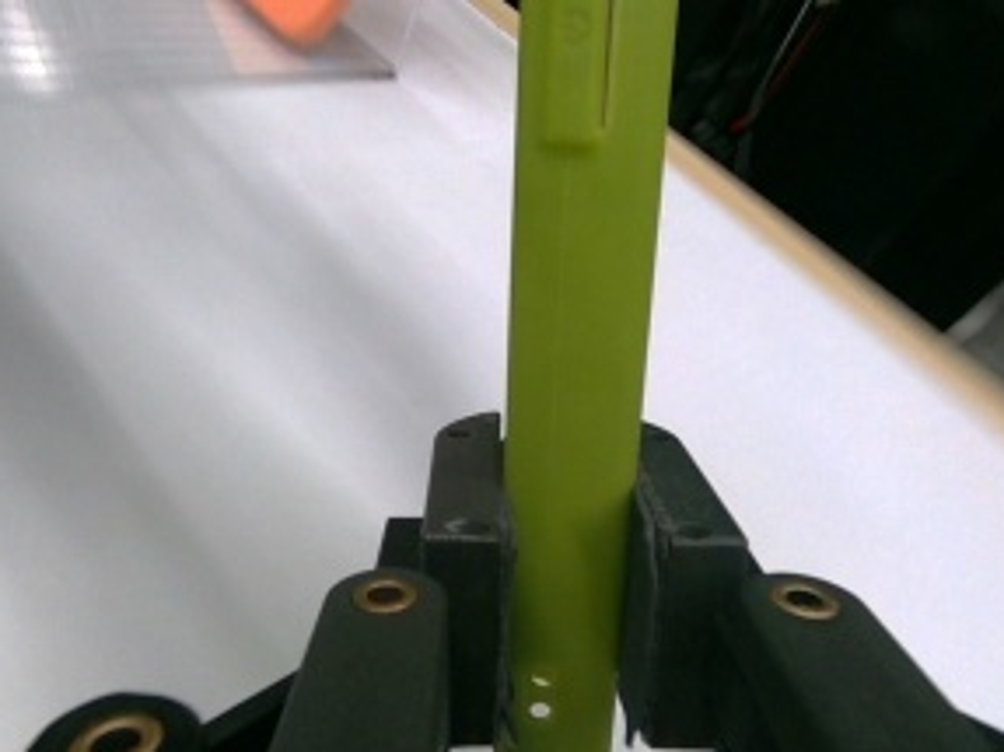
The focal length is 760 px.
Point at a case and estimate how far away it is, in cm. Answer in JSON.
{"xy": [592, 264], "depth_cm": 7.9}
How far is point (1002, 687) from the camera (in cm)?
21.7
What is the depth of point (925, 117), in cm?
127.1
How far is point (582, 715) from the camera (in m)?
0.090
